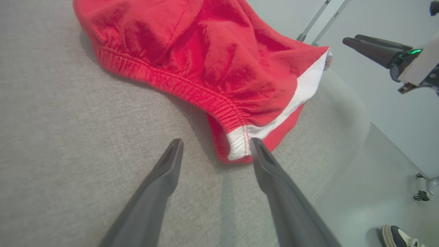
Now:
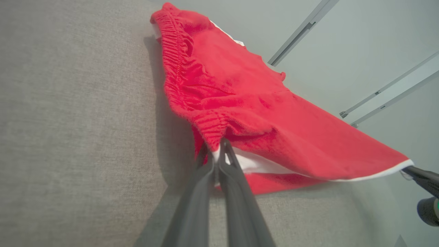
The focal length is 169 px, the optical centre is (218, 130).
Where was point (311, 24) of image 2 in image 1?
out of view
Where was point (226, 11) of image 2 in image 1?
out of view
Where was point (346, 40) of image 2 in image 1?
out of view
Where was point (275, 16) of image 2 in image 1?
out of view
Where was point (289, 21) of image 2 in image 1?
out of view
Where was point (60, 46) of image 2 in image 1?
out of view
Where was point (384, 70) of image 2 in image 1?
out of view
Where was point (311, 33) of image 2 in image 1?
out of view
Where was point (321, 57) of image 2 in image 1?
out of view
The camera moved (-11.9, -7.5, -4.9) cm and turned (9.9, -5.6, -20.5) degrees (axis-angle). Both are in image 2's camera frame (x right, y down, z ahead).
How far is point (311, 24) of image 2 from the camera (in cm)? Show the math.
Match in image 1: out of view, so can't triangulate
Depth by eye ~ 69.0 cm
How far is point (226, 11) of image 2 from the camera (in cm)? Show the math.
Match in image 1: out of view, so can't triangulate
Depth by eye ~ 58.0 cm
